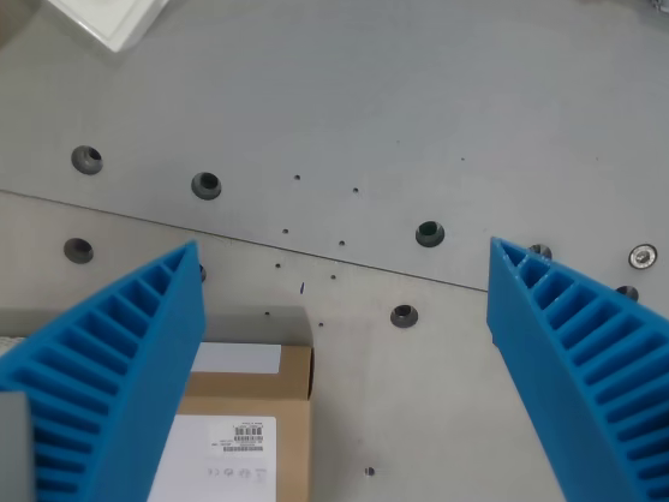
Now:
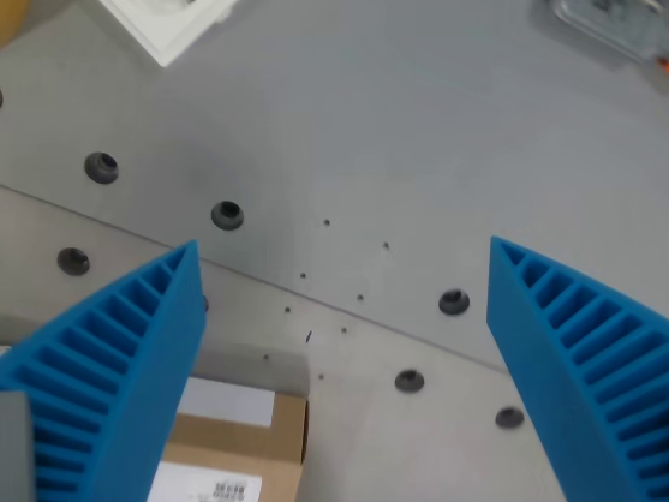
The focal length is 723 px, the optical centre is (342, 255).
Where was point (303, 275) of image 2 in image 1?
[285, 231]
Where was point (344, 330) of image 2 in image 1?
[333, 277]
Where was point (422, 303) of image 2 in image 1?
[400, 239]
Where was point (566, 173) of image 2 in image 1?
[507, 93]
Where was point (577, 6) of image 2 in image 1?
out of view
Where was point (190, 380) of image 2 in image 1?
[200, 346]
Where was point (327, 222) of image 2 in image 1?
[297, 177]
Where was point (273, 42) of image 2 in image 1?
[216, 18]
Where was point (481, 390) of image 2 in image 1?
[471, 315]
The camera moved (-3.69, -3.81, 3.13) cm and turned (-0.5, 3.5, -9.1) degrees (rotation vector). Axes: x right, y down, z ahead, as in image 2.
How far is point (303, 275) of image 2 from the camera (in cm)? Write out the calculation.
In image 1: (285, 231)
Lens distortion: small
With the camera's turn undone = (285, 231) rotated by (0.5, -3.5, 9.1) degrees = (246, 212)
Disparity in y = 212 - 275 = -63 px
Pixels from centre = 212 - 255 = -43 px
Depth = (focal length * move down - pixels from centre * move ahead) / disparity = (723 * (-3.81) - (-43) * 3.13) / (-63) = (-2754.63 - (-134.59)) / (-63) = -2620.04 / (-63) = 41.6 cm
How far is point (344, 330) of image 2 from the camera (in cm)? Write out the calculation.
In image 1: (333, 277)
Lens distortion: small
With the camera's turn undone = (333, 277) rotated by (0.5, -3.5, 9.1) degrees = (286, 266)
Disparity in y = 266 - 330 = -64 px
Pixels from centre = 266 - 255 = 11 px
Depth = (focal length * move down - pixels from centre * move ahead) / disparity = (723 * (-3.81) - 11 * 3.13) / (-64) = (-2754.63 - 34.43) / (-64) = -2789.06 / (-64) = 43.6 cm
